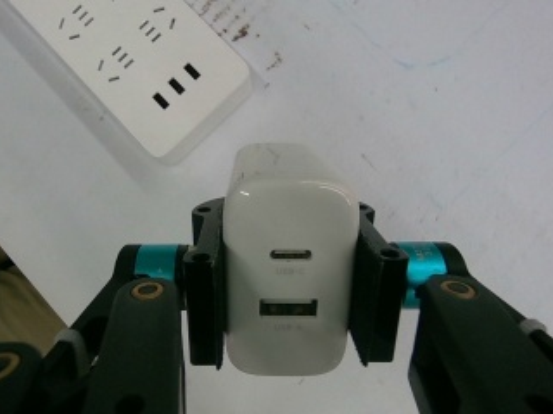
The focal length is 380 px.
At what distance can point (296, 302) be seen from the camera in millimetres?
89

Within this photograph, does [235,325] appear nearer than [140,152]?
Yes

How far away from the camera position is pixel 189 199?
0.26 meters

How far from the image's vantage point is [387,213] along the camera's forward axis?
0.27 metres

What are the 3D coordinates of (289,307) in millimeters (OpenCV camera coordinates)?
(3, 24, 89)

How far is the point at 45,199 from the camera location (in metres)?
0.26

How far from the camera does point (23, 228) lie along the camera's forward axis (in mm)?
259

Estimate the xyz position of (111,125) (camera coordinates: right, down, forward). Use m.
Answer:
(-0.121, -0.060, 0.265)

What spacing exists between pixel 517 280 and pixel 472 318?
0.774 ft

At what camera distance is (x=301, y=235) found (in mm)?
84

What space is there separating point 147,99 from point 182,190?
0.217 feet

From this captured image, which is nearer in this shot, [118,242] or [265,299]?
[265,299]

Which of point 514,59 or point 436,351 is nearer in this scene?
point 436,351

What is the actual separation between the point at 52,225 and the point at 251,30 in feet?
0.67

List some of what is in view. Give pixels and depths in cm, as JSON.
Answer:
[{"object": "white USB charger", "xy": [289, 268], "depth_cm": 8.6}]

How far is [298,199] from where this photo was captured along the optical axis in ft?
0.27

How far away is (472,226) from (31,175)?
315 millimetres

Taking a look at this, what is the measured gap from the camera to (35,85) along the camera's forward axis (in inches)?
10.46
